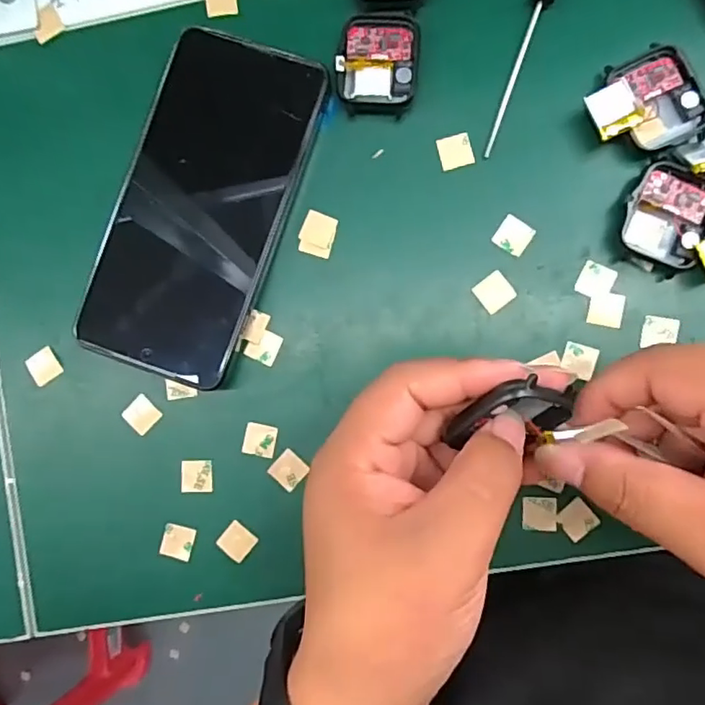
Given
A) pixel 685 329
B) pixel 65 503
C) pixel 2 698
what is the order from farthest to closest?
pixel 2 698 → pixel 65 503 → pixel 685 329

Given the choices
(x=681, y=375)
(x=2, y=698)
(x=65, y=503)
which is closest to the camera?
(x=681, y=375)

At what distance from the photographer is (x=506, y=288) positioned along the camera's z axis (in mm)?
272

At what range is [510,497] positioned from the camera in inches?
7.78

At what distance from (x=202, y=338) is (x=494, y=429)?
138 mm

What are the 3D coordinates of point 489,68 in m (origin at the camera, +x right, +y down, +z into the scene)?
(0.064, -0.134, 0.272)

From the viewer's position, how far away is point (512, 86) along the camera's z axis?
10.70 inches

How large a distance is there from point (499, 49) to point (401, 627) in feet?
0.827

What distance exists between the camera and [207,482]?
282 millimetres

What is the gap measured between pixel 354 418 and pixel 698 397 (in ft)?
0.376

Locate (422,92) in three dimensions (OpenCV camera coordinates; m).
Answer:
(0.033, -0.124, 0.275)

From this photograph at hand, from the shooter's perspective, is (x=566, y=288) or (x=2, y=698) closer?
(x=566, y=288)

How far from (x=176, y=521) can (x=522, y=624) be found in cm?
17.6

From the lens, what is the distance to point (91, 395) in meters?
0.289

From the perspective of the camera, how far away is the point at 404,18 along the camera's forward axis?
0.272 m

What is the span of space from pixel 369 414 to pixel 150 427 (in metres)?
0.132

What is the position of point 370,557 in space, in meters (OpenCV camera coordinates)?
(0.006, 0.067, 0.189)

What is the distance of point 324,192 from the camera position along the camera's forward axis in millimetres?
279

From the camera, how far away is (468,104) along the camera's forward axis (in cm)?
27.4

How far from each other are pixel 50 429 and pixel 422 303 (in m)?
0.195

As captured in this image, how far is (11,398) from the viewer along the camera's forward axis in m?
0.289

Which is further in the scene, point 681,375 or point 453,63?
point 453,63

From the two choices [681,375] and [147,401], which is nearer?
[681,375]
